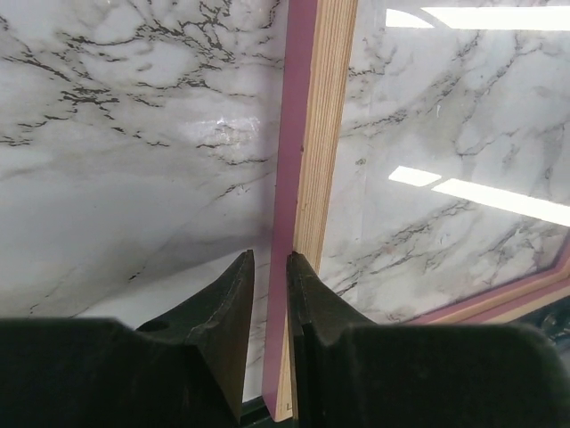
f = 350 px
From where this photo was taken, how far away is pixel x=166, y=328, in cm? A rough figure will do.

roughly 7 cm

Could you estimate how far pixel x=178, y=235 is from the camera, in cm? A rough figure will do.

roughly 14 cm

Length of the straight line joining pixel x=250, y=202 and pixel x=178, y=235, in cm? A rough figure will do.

roughly 3 cm

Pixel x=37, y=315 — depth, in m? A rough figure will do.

roughly 0.13 m

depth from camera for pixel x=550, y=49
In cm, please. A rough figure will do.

roughly 20 cm

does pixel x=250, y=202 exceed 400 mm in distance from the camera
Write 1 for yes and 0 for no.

0

